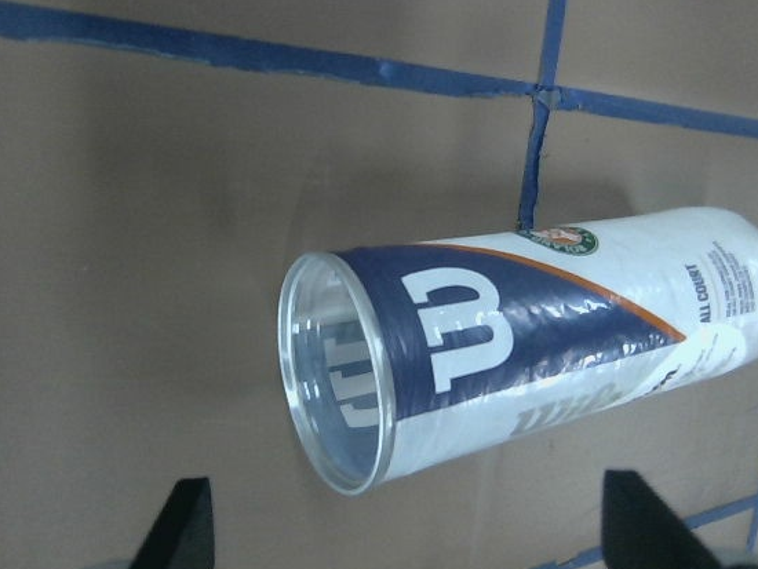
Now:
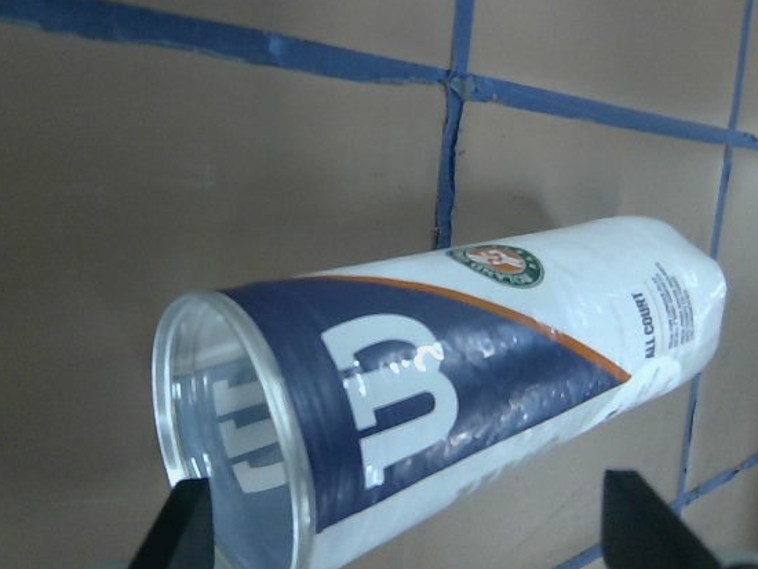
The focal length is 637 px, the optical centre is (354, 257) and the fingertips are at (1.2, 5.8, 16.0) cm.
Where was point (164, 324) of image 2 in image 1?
[289, 277]
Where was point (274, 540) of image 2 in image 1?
[366, 452]
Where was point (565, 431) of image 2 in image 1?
[621, 381]
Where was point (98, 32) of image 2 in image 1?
[251, 65]
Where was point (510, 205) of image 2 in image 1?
[592, 200]
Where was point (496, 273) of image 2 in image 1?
[553, 244]
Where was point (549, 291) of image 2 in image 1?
[601, 259]
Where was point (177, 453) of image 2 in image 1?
[293, 376]
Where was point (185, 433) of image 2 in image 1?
[301, 365]
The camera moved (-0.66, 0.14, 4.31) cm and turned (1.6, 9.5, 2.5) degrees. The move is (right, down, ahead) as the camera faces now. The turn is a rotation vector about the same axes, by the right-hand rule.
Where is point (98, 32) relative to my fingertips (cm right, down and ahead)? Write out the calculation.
Same point in image 1: (251, 65)
Lens distortion: small
Corrected for the turn = (251, 65) rotated by (-1.6, -9.5, -2.5) degrees = (132, 84)
Parallax in y = 84 - 32 = 52 px
Pixels from centre = 84 - 257 = -173 px
Depth = (focal length × move down - pixels from centre × move ahead) / parallax = (637 × 0.14 - (-173) × 4.31) / 52 = (89.18 - (-745.63)) / 52 = 834.81 / 52 = 16.1 cm
Right of the camera = (x - centre x) × depth / focal length = (98 - 354) × 16.1 / 637 = -6.5 cm
Down from the camera = (y - centre y) × depth / focal length = (32 - 257) × 16.1 / 637 = -5.7 cm
Offset = (right, down, depth) - fingertips = (-6.5, -5.7, 16.1) - (1.2, 5.8, 16.0) = (-7.7, -11.5, 0.1) cm
Between the fingers? no
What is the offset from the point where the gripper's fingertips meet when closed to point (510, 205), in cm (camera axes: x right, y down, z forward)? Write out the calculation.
Same point in image 1: (592, 200)
Lens distortion: small
Corrected for the turn = (592, 200) rotated by (-1.6, -9.5, -2.5) degrees = (475, 213)
Parallax in x = 475 - 510 = -35 px
Pixels from centre = 475 - 354 = 121 px
Depth = (focal length × move right - pixels from centre × move ahead) / parallax = (637 × (-0.66) - 121 × 4.31) / (-35) = (-420.42 - 521.51) / (-35) = -941.93 / (-35) = 26.9 cm
Right of the camera = (x - centre x) × depth / focal length = (510 - 354) × 26.9 / 637 = 6.6 cm
Down from the camera = (y - centre y) × depth / focal length = (205 - 257) × 26.9 / 637 = -2.2 cm
Offset = (right, down, depth) - fingertips = (6.6, -2.2, 26.9) - (1.2, 5.8, 16.0) = (5.4, -8.0, 10.9) cm
Between the fingers? no
